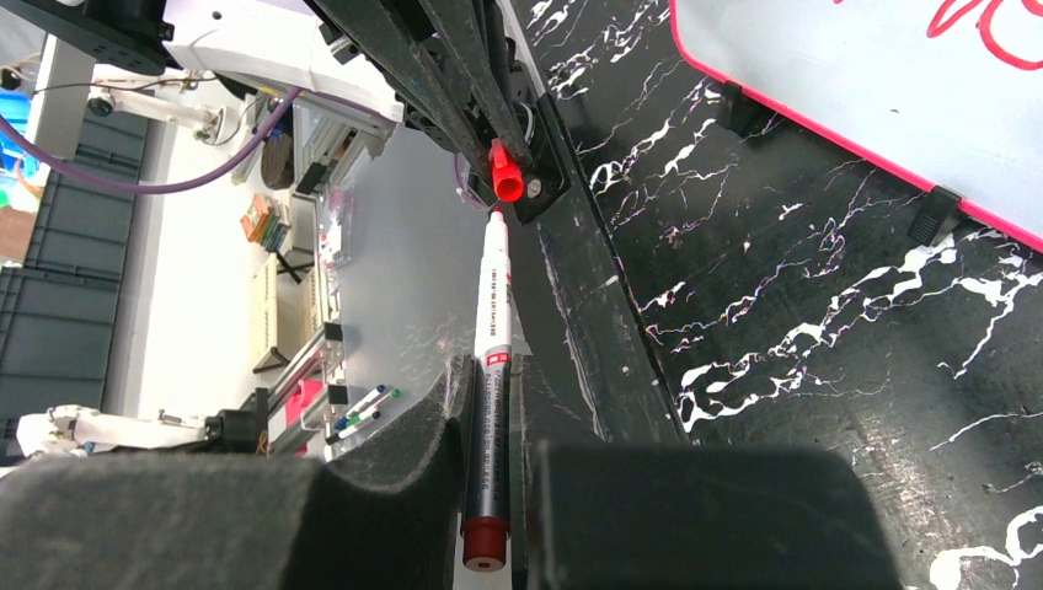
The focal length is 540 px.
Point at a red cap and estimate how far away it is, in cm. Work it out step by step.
Pixel: (508, 187)
Edge pixels: (503, 148), (510, 201)
Apparent size = √((510 - 503)² + (201 - 148)²) = 53 px
Physical size ≈ 2.1 cm
Depth = focal length × physical size / apparent size = 540 × 2.1 / 53 = 21.4 cm
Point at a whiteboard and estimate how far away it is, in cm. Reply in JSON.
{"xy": [907, 76], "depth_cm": 25.1}
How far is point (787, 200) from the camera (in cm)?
35.1
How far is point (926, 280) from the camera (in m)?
0.286
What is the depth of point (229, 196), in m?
2.832
